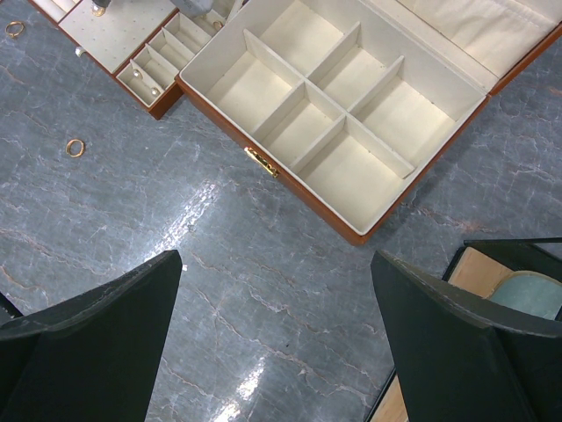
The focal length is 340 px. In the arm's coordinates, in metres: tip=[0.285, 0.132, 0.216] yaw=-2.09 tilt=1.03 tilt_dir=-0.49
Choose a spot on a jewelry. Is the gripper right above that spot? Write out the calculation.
Jewelry: at (73, 141)
Spot straight below the gripper: (288, 264)
Error right in the image ≈ -0.237 m
Error up in the image ≈ 0.138 m
Image right, in the arm's axes = (cos(yaw), sin(yaw)) = (cos(-2.09), sin(-2.09)) = (-0.496, -0.868)
Image up, in the arm's axes = (-sin(yaw), cos(yaw)) = (0.868, -0.496)
Move = error right × image right + error up × image up = -0.237 × (-0.496, -0.868) + 0.138 × (0.868, -0.496) = (0.237, 0.137) m
Goal = tip + move = (0.285, 0.132) + (0.237, 0.137) = (0.522, 0.269) m
Distance to move = √(0.237² + 0.137²) = 0.274 m
Lined up (within 0.02 m)? 0.274 ≥ 0.02, so no
